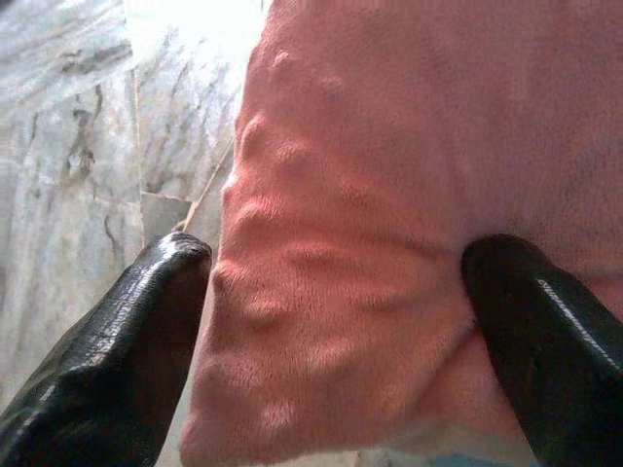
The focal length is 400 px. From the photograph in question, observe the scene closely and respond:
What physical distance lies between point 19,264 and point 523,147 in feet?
2.500

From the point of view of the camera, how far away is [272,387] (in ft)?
0.262

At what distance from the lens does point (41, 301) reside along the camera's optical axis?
589 mm

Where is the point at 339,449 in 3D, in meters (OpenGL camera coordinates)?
(0.005, -0.047, -0.087)

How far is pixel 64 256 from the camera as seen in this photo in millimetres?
618

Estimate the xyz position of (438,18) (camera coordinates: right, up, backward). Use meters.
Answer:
(0.029, 0.051, -0.093)

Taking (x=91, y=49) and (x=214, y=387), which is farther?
(x=91, y=49)

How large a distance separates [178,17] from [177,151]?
0.391 metres

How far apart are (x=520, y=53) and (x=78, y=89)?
94.9cm

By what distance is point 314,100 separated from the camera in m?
0.100

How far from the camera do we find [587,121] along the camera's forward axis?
8.9 cm

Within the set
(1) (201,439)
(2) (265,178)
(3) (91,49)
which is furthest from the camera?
(3) (91,49)

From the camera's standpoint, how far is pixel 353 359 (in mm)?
83

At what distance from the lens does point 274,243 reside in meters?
0.093

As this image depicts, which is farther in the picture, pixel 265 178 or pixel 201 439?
pixel 265 178

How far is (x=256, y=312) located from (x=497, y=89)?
7.6 cm

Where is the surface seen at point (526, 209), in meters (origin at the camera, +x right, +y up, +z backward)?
(0.051, 0.006, -0.095)

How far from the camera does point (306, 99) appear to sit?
0.330ft

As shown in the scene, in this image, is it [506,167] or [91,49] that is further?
[91,49]

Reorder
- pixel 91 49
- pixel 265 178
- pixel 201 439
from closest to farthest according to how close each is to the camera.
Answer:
1. pixel 201 439
2. pixel 265 178
3. pixel 91 49

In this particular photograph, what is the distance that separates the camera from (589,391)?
58 mm

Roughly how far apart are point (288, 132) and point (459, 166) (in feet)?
0.142

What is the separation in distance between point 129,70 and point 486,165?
87.8cm
